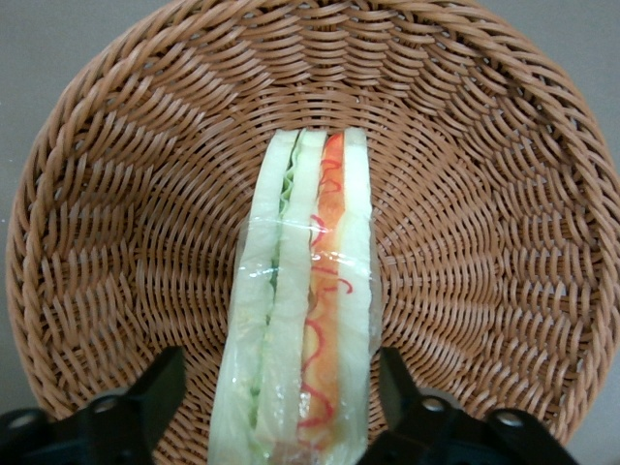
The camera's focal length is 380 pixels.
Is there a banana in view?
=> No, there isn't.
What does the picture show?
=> A plastic-wrapped sandwich lies in a round brown wicker basket on a gray surface, with two black gripper fingers at the bottom edge.
Pixel 115,95 and pixel 334,116: which is further from the camera? Answer in a sentence.
=> Looking at pixel 115,95 and pixel 334,116, the one further back is pixel 334,116.
